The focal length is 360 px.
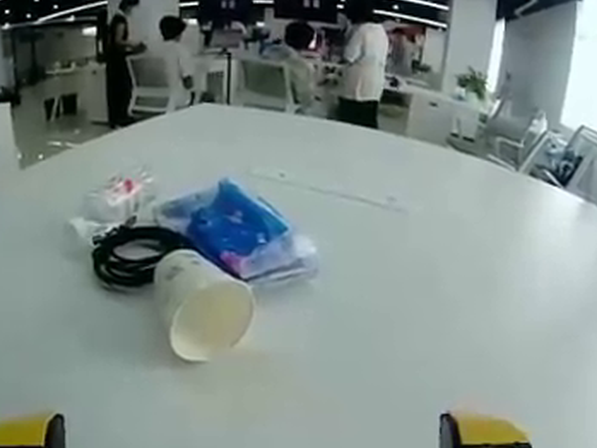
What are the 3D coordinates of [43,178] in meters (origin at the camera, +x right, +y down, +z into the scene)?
(-0.469, -0.099, 0.552)

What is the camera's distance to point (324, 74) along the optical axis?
7.998 feet

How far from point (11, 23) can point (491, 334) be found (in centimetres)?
664.1

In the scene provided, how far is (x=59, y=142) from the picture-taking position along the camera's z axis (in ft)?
10.531

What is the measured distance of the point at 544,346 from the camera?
0.321 m

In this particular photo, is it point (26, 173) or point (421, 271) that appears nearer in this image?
point (421, 271)

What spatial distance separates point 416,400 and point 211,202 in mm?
339

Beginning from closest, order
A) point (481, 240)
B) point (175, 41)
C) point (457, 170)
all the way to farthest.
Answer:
point (481, 240), point (457, 170), point (175, 41)

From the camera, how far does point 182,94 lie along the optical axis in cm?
286.0

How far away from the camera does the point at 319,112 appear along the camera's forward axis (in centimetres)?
250.8

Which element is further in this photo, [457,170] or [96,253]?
[457,170]

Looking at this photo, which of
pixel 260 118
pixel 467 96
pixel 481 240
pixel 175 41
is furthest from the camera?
pixel 467 96

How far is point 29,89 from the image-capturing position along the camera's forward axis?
414.4cm

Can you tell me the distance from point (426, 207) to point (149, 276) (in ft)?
1.529

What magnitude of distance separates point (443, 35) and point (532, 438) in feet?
19.201

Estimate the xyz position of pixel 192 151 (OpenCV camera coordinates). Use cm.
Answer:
(-21.8, -15.6, 72.6)

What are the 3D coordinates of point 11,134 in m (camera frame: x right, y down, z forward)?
(-1.644, -0.592, 1.585)

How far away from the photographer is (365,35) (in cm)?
226.5

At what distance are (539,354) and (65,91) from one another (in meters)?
5.614

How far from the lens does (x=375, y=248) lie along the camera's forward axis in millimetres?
458

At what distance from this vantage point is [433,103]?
9.288 feet

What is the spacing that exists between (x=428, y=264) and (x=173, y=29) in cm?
303.6

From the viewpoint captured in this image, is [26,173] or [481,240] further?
[26,173]
